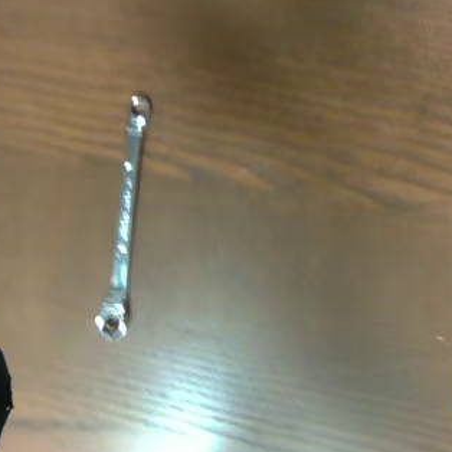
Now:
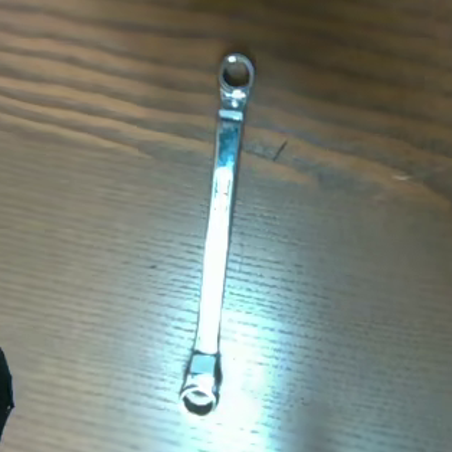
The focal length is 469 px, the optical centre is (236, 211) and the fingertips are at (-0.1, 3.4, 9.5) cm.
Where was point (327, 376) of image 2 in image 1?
[202, 309]
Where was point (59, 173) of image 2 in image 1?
[27, 175]
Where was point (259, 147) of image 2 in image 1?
[154, 154]
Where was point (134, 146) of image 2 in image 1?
[77, 155]
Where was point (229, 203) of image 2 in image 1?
[133, 193]
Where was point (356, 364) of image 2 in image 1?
[221, 301]
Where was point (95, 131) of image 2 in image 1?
[52, 147]
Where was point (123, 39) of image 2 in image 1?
[71, 89]
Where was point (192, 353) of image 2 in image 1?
[108, 289]
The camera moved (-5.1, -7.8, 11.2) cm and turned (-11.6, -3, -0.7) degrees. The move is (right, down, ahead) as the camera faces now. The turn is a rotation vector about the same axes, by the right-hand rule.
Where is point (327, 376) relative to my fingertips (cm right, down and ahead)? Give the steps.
Same point in image 1: (202, 309)
Lens distortion: small
Without the rotation = (202, 309) rotated by (11.6, 3, 0.7) degrees = (227, 212)
Parallax in y = 212 - 376 = -164 px
Pixels from centre = 212 - 211 = 1 px
Depth = (focal length × move down - pixels from centre × move ahead) / parallax = (469 × (-7.8) - 1 × 11.2) / (-164) = (-3658.2 - 11.2) / (-164) = -3669.4 / (-164) = 22.4 cm
Right of the camera = (x - centre x) × depth / focal length = (327 - 236) × 22.4 / 469 = 4.3 cm
Down from the camera = (y - centre y) × depth / focal length = (376 - 211) × 22.4 / 469 = 7.9 cm
From the fingertips = (right, down, depth) - fingertips = (4.3, 7.9, 22.4) - (-0.1, 3.4, 9.5) = (4.4, 4.5, 12.9) cm
Would the fingertips close on that exact spot? no
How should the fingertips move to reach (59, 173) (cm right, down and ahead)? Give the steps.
Same point in image 1: (27, 175)
Lens distortion: small
Without the rotation = (27, 175) rotated by (11.6, 3, 0.7) degrees = (50, 76)
Parallax in y = 76 - 173 = -97 px
Pixels from centre = 76 - 211 = -135 px
Depth = (focal length × move down - pixels from centre × move ahead) / parallax = (469 × (-7.8) - (-135) × 11.2) / (-97) = (-3658.2 - (-1512)) / (-97) = -2146.2 / (-97) = 22.1 cm
Right of the camera = (x - centre x) × depth / focal length = (59 - 236) × 22.1 / 469 = -8.3 cm
Down from the camera = (y - centre y) × depth / focal length = (173 - 211) × 22.1 / 469 = -1.8 cm
From the fingertips = (right, down, depth) - fingertips = (-8.3, -1.8, 22.1) - (-0.1, 3.4, 9.5) = (-8.2, -5.2, 12.6) cm
Would the fingertips close on that exact spot? no
